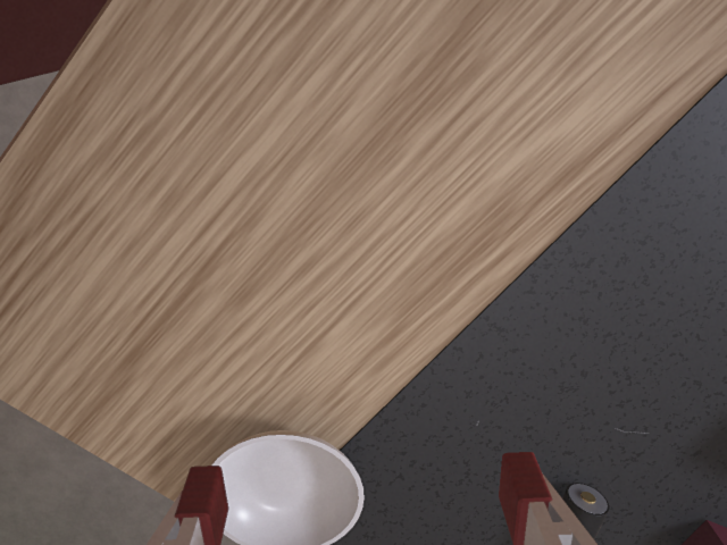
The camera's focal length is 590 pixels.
Required end-effector translation to the battery?
Options: left 0.138 m, then up 0.175 m, then forward 0.153 m | right 0.138 m, then down 0.175 m, then forward 0.153 m | right 0.138 m, then up 0.175 m, then forward 0.153 m | left 0.138 m, then down 0.175 m, then forward 0.153 m

right 0.138 m, then down 0.175 m, then forward 0.153 m

up or down, end-effector frame, gripper line to the bowl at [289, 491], how far
Options: down 0.174 m | up 0.174 m

down 0.174 m

In the gripper frame, what is the left/right and up/down move toward the point at [648, 164]?
Options: right 0.143 m, then up 0.027 m | left 0.143 m, then up 0.027 m | left 0.143 m, then down 0.027 m | right 0.143 m, then down 0.027 m

right 0.143 m, then up 0.027 m

Is the point at [47, 265] less than 0.2 m from where the fingers end?
Options: No | Yes

No

How far forward must the end effector still travel before its fingertips draw even with the bowl?
Options: 0.168 m | 0.090 m

0.168 m

